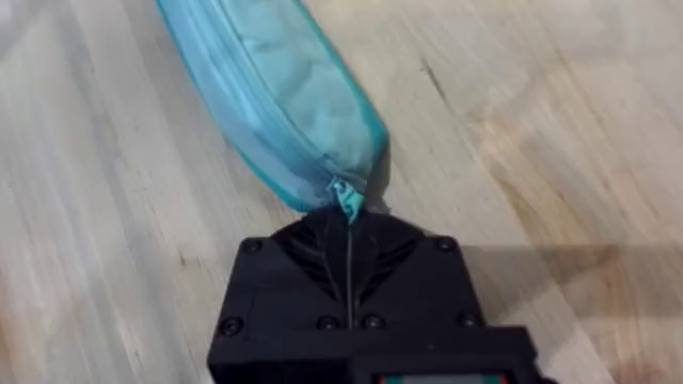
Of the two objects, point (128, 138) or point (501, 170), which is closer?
point (501, 170)

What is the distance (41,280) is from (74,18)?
0.725ft

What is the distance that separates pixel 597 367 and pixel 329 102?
0.196 meters

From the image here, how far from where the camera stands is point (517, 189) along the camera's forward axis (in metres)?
0.219

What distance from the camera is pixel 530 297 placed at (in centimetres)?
21.1

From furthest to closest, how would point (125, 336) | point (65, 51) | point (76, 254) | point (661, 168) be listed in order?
1. point (65, 51)
2. point (76, 254)
3. point (125, 336)
4. point (661, 168)

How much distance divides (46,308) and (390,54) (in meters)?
0.327

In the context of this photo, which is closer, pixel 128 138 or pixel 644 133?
pixel 644 133

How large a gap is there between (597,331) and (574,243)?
0.149 feet

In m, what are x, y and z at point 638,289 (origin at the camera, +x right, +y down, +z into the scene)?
(0.148, 0.052, 0.198)

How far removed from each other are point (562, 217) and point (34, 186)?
0.396 m

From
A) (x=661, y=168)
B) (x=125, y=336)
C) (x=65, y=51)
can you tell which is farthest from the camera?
(x=65, y=51)

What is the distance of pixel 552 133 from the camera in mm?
217

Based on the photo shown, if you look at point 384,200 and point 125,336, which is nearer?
point 384,200

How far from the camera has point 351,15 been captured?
26.0 centimetres

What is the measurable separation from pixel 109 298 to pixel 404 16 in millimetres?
292

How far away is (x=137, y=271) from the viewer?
0.287 meters

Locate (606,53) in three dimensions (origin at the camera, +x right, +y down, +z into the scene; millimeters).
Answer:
(143, -73, 214)

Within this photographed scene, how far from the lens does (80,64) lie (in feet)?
1.071

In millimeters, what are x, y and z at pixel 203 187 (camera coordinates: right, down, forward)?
(-102, 0, 279)

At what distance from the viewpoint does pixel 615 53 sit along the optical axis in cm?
21.3

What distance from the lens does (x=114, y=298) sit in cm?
29.0

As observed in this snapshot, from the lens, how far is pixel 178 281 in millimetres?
276
